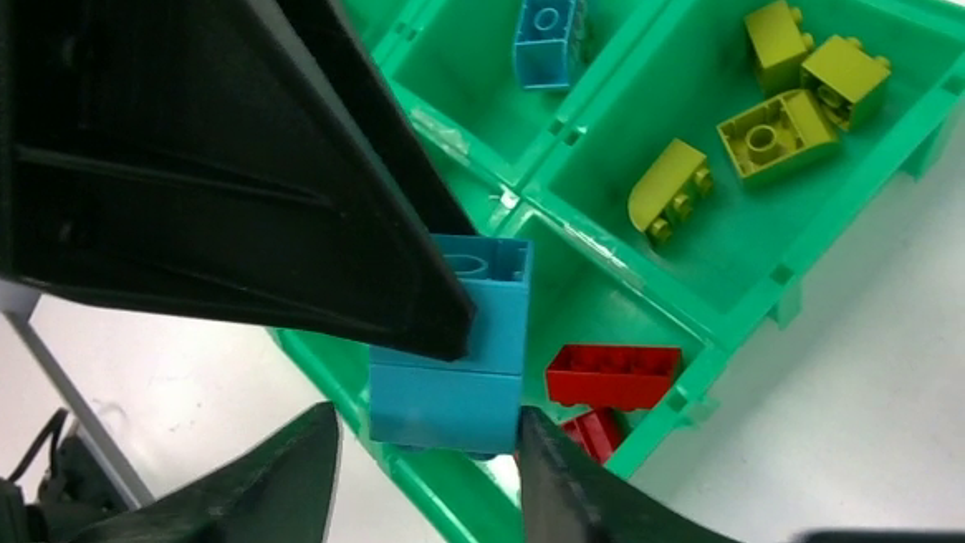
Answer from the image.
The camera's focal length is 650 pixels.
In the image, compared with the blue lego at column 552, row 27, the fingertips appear lower.
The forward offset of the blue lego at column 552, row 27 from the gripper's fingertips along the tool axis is 0.28 m.
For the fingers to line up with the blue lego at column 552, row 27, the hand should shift 0.06 m right.
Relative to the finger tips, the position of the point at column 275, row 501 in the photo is lower.
